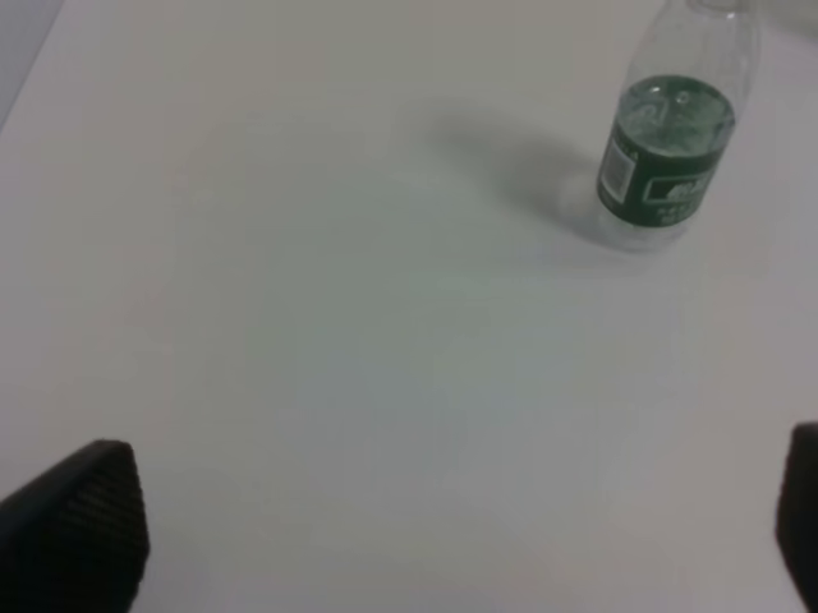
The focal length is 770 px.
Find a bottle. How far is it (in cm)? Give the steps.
Location: (692, 73)
Edges: (618, 101), (730, 138)
Apparent size = √((730 − 618)² + (138 − 101)²) = 118 px
Real size ≈ 5.2 cm
Depth = focal length × real size / apparent size = 770 × 5.2 / 118 = 33.9 cm
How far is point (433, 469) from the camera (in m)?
0.341
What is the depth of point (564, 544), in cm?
31.9
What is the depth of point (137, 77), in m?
0.525
